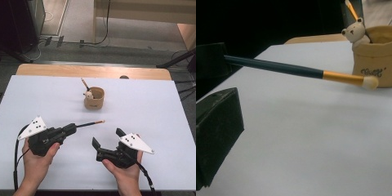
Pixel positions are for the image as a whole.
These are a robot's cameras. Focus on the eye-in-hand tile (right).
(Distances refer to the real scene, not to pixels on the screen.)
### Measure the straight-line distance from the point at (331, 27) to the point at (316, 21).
14.2 centimetres.

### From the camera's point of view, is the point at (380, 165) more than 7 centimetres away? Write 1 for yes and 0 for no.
1

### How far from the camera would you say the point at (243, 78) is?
48.2 centimetres.

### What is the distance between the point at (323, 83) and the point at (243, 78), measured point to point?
23.8 centimetres.

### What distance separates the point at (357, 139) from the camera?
21.6 centimetres.

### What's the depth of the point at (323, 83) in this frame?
33.8 centimetres.

